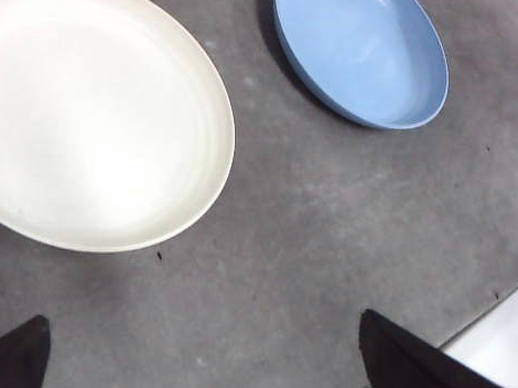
If I wanted my jaws lined up with the white plate at (77, 117), how far would I slide sideways?
Estimate: 3.5 in to the left.
My fingers vs the blue plate at (358, 38): how far apart, left to right?
It comes to 5.9 in to the right.
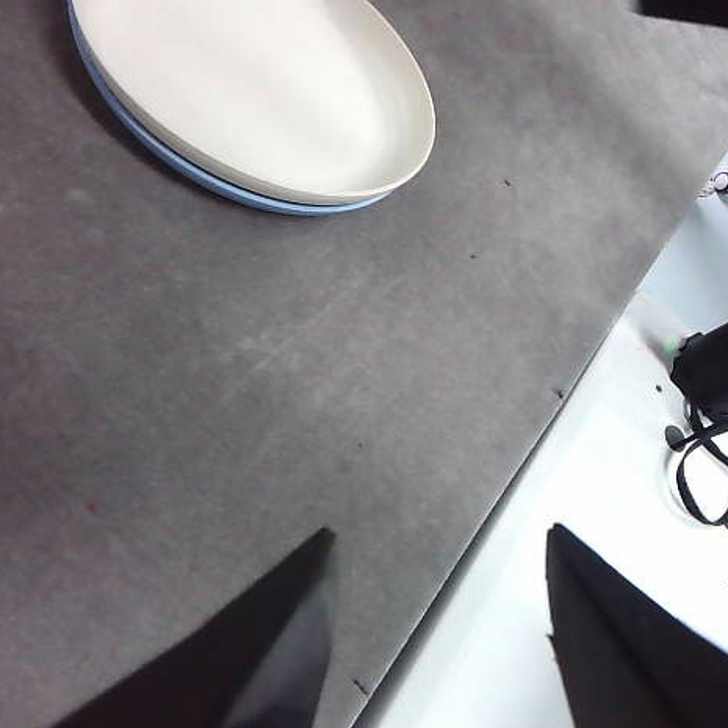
If I wanted my jaws lined up with the white plate at (298, 100), how far would I slide sideways?
Estimate: 3.5 in to the left.
My fingers vs the blue plate at (224, 188): how far apart, left to right?
It comes to 4.4 in to the left.
